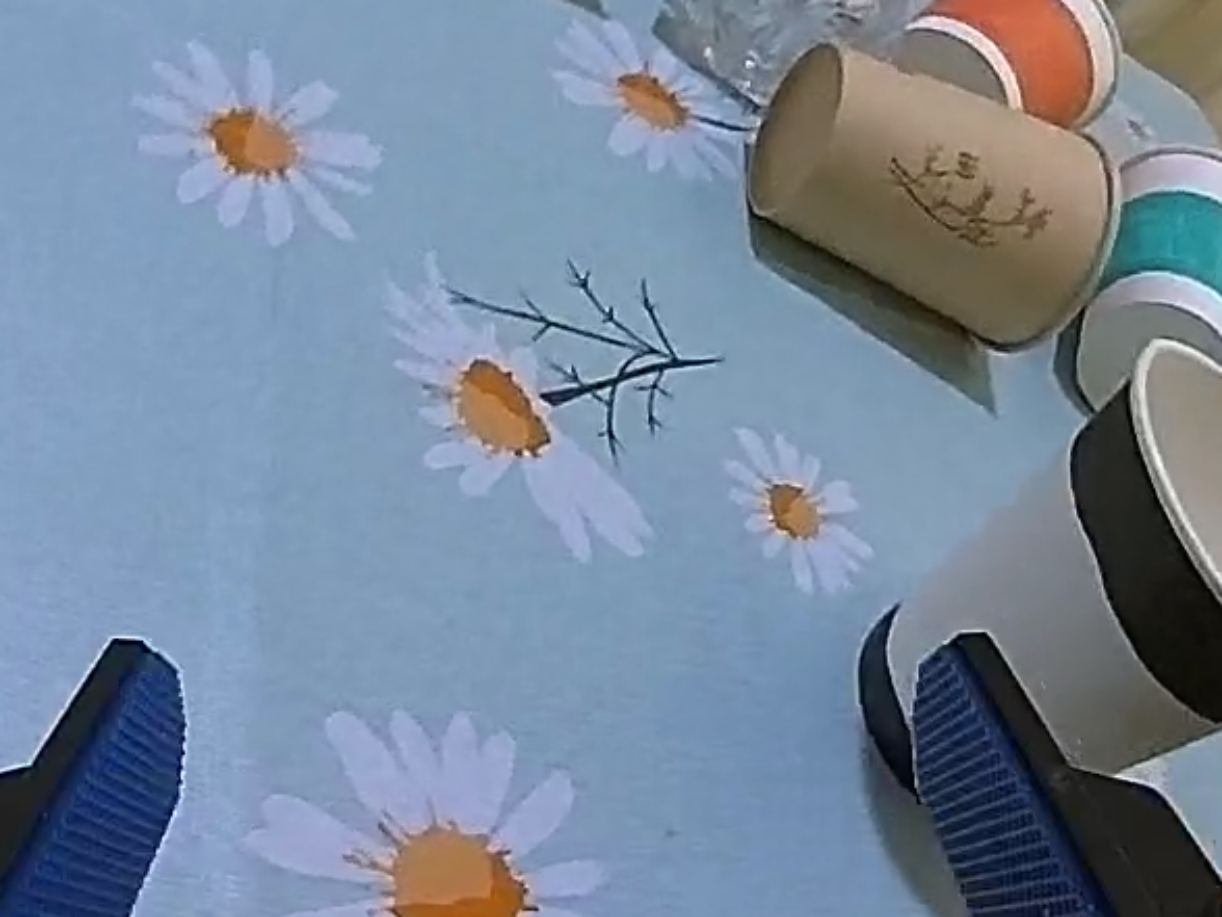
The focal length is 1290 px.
If someone denied that the mug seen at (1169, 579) is nearer the camera than the brown paper cup seen at (971, 204), would they be right or wrong? Wrong.
Would a gripper entering from the left border of the photo reach the mug sooner than one entering from the right border? No.
A tool is carried from the teal-sleeved cup seen at (1191, 260) straight over to the brown paper cup seen at (971, 204). Does it head left or right in the picture? Left.
If the image were rotated 90 degrees counterclockwise, would the brown paper cup seen at (971, 204) be above or below the teal-sleeved cup seen at (1191, 260)? Below.
Reading the photo right to left like a line of Arabic text, do you come to the mug after or before the photo's centre? Before.
Ranking the objects by how close they appear to the image's bottom edge, closest first, does the brown paper cup seen at (971, 204) rank above the mug? No.
